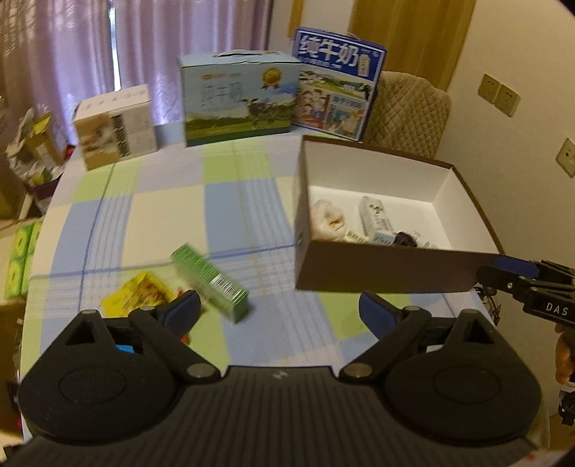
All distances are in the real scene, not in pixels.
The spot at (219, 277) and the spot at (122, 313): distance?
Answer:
Around 151 millimeters, point to point.
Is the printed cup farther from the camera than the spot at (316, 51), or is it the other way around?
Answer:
I'd need a view that shows the printed cup, and this one doesn't.
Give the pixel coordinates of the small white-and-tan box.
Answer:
(115, 126)
